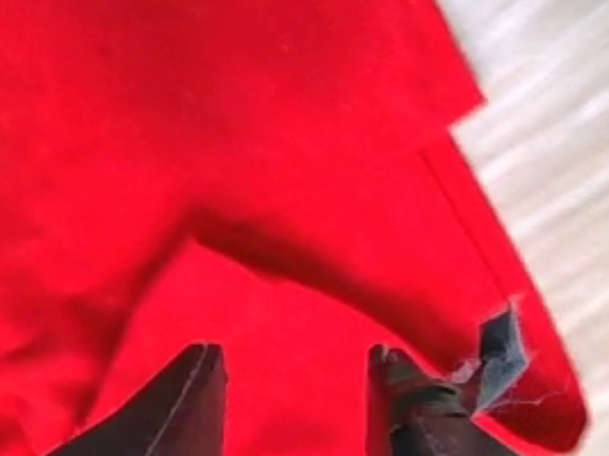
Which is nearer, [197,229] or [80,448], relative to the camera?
[80,448]

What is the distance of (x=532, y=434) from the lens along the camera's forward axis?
24.3cm

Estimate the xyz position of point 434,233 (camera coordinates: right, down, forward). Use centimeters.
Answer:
(3.0, 0.1, 20.9)

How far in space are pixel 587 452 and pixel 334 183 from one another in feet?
0.41

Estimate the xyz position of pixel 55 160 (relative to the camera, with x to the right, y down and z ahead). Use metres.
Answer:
(-0.054, -0.015, 0.196)

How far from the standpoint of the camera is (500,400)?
0.23 m

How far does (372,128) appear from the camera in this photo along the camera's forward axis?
0.19m

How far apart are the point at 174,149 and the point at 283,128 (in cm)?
2.4

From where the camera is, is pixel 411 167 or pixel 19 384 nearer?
pixel 411 167

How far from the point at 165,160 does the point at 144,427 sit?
0.328 feet

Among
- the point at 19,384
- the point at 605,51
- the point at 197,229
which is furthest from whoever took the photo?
the point at 19,384

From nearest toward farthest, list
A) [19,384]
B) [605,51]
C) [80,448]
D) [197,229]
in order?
[80,448]
[605,51]
[197,229]
[19,384]

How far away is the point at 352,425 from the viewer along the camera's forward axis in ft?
0.78

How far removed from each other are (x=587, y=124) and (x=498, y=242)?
0.04 m

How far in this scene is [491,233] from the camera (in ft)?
0.68

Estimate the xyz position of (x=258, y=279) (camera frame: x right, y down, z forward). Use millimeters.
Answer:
(-11, 12, 209)

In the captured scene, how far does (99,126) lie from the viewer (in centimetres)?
19.1

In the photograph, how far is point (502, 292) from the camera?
220mm

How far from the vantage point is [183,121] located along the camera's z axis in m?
0.19

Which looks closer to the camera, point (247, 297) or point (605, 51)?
point (605, 51)

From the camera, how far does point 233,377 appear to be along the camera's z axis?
0.23 meters

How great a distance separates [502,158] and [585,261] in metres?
0.04

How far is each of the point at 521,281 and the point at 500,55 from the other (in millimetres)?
61
